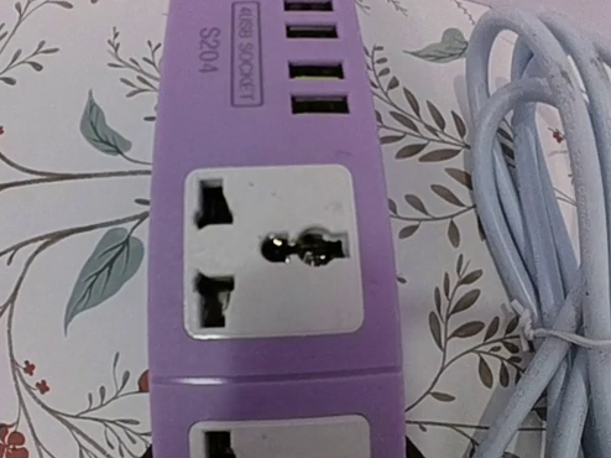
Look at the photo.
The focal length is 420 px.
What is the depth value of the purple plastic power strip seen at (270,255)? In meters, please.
~0.079m

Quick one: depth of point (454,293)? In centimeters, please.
~11.4cm

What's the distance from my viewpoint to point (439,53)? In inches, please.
~5.4in

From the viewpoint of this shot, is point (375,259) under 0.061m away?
no

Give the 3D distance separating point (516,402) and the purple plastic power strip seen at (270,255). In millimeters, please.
~75mm

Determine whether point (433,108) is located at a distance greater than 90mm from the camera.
yes

